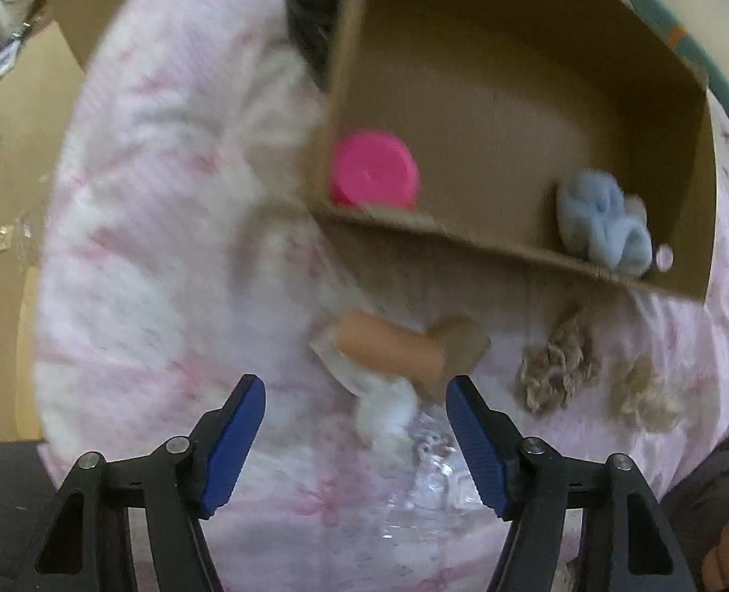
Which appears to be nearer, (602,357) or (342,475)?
(342,475)

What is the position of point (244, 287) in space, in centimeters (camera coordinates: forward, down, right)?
(15.3, -0.4, -5.8)

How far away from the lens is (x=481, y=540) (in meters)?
0.142

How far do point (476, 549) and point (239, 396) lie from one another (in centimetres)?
16.0

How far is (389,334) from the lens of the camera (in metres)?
0.144

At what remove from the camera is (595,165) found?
0.689 feet

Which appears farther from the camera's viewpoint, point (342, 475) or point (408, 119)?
point (408, 119)

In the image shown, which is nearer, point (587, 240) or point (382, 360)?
point (382, 360)

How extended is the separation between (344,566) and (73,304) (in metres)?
0.202

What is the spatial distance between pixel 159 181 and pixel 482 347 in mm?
197

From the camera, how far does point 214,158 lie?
0.569 ft

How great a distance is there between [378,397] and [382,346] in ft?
0.078

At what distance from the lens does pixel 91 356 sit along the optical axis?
12.9cm

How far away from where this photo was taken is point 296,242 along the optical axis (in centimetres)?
16.6

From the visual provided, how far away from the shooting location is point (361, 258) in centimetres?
17.1

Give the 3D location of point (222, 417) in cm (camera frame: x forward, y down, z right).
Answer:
(8.5, 3.5, -4.1)

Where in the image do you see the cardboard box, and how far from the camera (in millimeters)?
[520, 249], 108 millimeters

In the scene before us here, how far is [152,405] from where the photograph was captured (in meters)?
0.134
